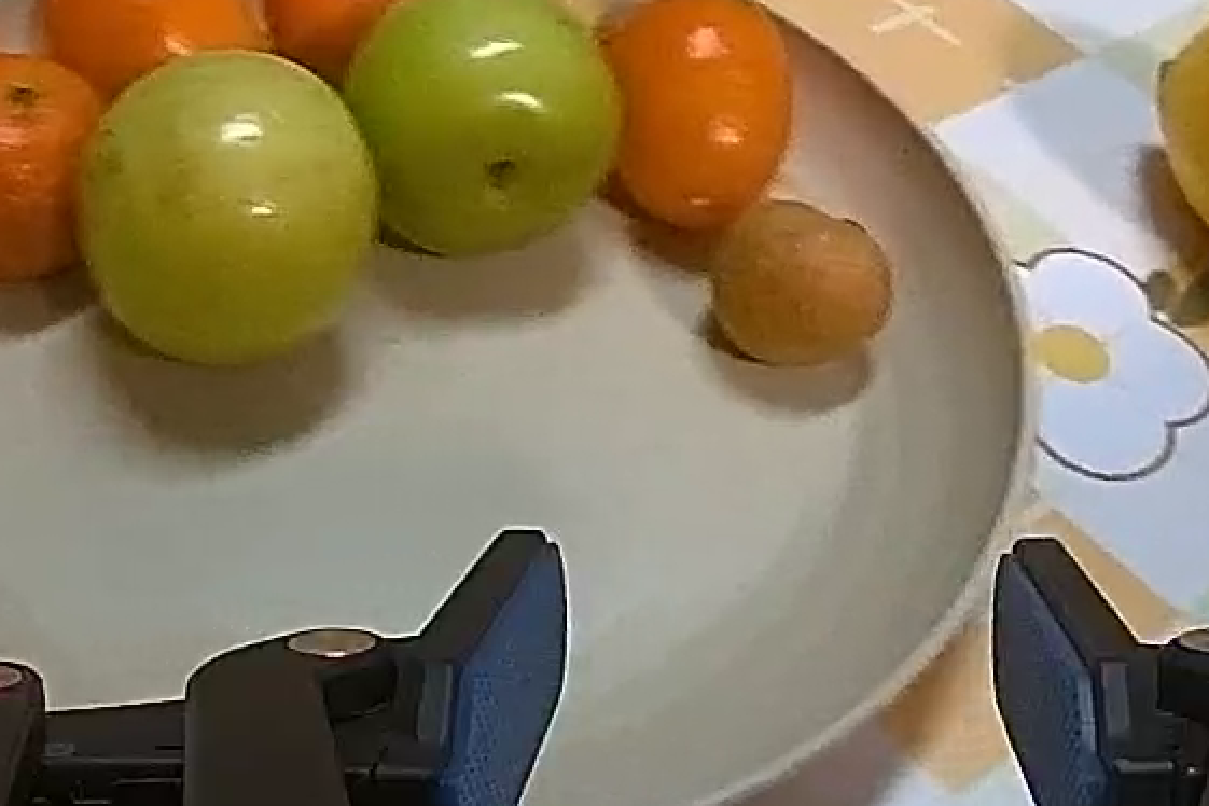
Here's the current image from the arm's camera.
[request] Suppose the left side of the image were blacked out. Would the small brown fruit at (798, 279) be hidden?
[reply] no
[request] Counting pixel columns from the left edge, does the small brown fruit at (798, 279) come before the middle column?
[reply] no
